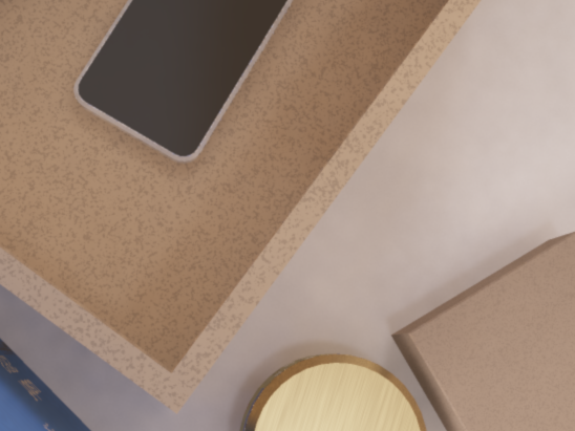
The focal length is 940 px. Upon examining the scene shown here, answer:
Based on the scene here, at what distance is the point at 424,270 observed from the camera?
0.472 m

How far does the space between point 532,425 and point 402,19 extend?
213mm

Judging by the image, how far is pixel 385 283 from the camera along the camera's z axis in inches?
18.44

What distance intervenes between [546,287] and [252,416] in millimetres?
150

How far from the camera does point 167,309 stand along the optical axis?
0.451 metres

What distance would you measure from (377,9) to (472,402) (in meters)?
0.204

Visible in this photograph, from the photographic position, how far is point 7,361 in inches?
15.76

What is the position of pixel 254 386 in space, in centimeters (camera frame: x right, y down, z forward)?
(-1.6, 8.2, 45.3)

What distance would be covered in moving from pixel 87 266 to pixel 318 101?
140 millimetres

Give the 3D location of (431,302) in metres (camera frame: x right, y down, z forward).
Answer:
(0.072, 0.044, 0.470)

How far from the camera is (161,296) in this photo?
1.480ft

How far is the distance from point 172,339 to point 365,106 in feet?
0.496

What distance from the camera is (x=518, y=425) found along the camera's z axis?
0.429 m

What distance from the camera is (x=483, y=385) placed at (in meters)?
0.429

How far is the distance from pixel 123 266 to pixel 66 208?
0.039 m

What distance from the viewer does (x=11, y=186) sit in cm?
45.1

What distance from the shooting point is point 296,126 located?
1.548 ft

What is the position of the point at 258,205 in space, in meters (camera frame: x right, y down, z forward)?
(-0.014, -0.005, 0.464)
